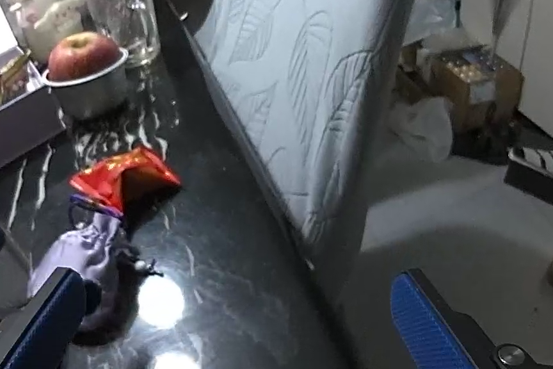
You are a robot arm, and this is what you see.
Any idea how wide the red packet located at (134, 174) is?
My estimate is 3.9 cm.
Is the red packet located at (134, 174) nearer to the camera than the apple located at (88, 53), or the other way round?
The red packet is the nearer one.
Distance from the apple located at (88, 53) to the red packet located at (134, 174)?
About 15.8 cm apart.
